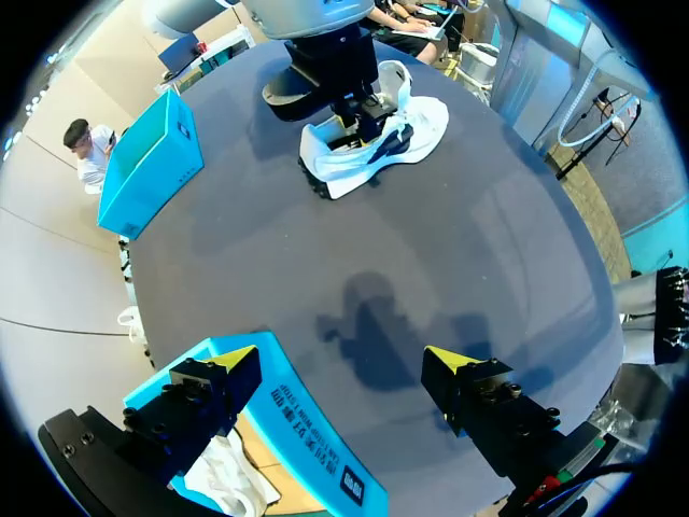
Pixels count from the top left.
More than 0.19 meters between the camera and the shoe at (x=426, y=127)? Yes.
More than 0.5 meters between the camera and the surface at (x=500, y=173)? No.
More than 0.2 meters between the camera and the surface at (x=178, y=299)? Yes.
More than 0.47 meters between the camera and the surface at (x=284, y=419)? No.
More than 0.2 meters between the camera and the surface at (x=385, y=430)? Yes.
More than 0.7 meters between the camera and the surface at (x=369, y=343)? No.
